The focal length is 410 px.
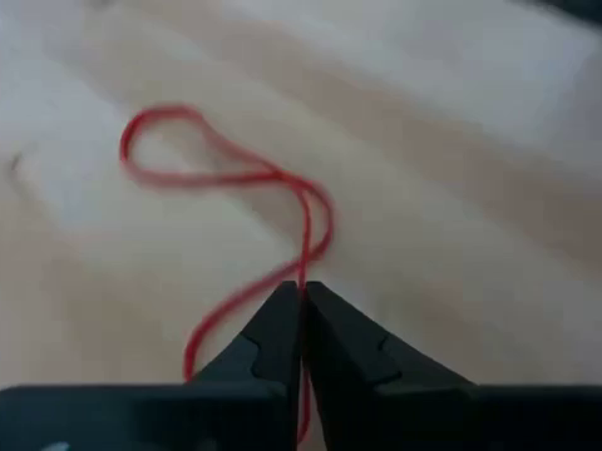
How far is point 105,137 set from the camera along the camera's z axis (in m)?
0.135

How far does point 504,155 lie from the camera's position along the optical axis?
126 mm

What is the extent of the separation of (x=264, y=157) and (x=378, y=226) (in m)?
0.042

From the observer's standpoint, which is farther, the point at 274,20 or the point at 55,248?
the point at 274,20

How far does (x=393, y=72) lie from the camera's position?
0.476 feet

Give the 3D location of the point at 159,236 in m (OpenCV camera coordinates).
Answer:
(-0.042, 0.003, 0.116)

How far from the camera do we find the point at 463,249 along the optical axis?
112mm

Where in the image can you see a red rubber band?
[235,179]

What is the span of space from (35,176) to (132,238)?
1.79 inches

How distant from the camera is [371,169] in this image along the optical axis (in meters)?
0.125

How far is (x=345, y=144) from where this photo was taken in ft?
0.428

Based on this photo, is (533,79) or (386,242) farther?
(533,79)

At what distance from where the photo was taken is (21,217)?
0.395ft

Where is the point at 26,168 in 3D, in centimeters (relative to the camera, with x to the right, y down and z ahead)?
(-9.3, -1.9, 13.0)

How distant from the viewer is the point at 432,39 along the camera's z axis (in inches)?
5.99

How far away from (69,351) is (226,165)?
0.069m

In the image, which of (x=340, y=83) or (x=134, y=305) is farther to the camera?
(x=340, y=83)

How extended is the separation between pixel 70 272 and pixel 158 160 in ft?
0.144
